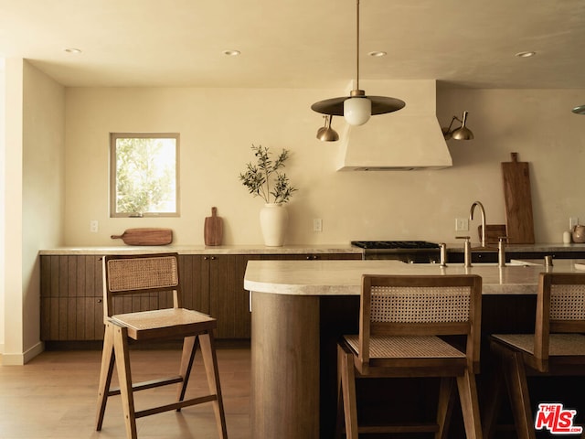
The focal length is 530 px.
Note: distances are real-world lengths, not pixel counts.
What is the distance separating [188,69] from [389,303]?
3.36 m

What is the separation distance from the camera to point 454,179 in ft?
17.7

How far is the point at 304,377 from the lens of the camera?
228 centimetres

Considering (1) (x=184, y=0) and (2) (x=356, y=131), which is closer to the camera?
(1) (x=184, y=0)

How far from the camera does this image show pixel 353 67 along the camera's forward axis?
456 cm

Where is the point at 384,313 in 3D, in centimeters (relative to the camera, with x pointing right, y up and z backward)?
(34, -34, -196)

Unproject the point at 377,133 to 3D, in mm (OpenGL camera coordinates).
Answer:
(780, 797, -4922)

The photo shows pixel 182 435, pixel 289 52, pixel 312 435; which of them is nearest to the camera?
pixel 312 435

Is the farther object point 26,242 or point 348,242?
point 348,242

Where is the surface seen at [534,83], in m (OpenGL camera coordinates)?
(2.35, 1.32, -5.18)

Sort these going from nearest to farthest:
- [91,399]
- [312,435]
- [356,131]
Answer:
[312,435]
[91,399]
[356,131]

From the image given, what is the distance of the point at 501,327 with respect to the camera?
8.68ft

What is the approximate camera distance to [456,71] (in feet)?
15.5

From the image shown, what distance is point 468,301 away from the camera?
1.99 m

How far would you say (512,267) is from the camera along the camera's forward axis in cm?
296

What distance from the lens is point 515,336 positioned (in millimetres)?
2400

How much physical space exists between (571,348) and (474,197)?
335 centimetres

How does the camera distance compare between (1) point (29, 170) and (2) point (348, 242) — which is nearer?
(1) point (29, 170)

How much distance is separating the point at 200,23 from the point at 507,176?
11.3ft

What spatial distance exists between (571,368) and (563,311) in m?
0.25

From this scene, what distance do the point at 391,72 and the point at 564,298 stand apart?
3129 mm

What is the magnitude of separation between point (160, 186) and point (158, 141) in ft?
1.46

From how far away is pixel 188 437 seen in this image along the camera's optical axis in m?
2.84
